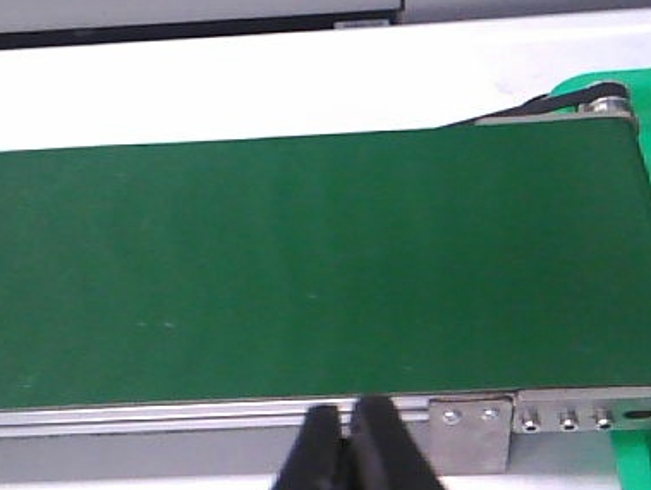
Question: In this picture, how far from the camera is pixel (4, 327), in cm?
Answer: 37.2 centimeters

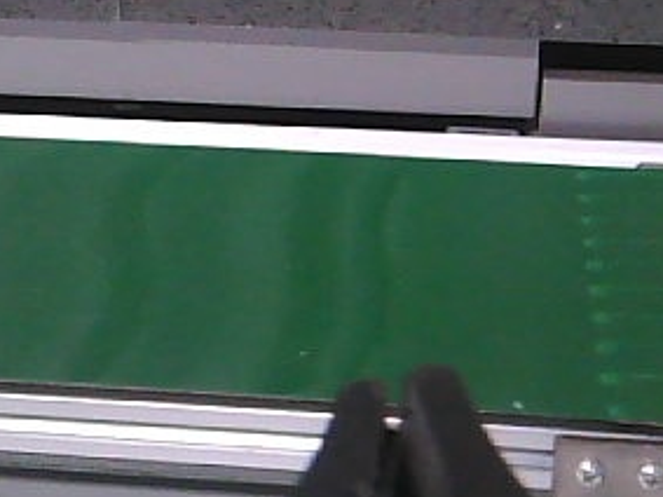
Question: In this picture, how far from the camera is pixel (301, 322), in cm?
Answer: 34.3 centimeters

